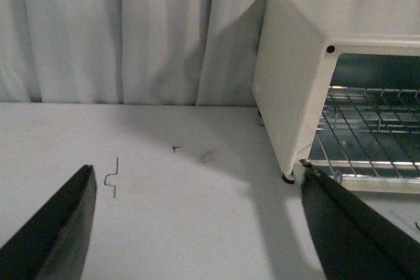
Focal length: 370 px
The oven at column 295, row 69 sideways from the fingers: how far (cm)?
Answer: right 14.1 cm
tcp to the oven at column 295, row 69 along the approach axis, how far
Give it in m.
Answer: 0.277 m
